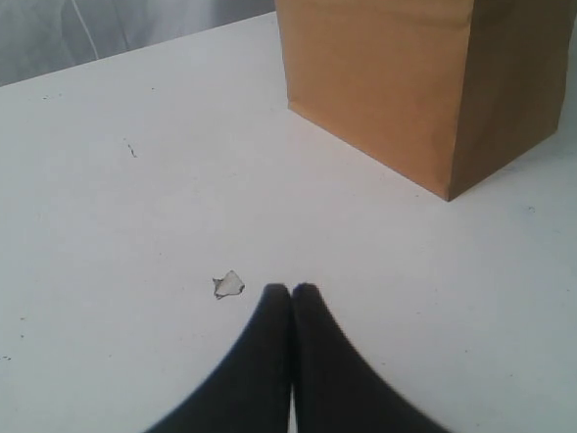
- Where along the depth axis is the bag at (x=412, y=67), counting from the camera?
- 321 mm
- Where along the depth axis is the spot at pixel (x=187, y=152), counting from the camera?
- 460 mm
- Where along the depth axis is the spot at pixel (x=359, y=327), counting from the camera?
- 288 mm
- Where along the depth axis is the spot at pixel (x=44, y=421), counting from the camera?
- 266 mm
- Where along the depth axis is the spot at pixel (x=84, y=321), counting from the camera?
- 317 mm
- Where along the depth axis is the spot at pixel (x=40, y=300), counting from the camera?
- 336 mm
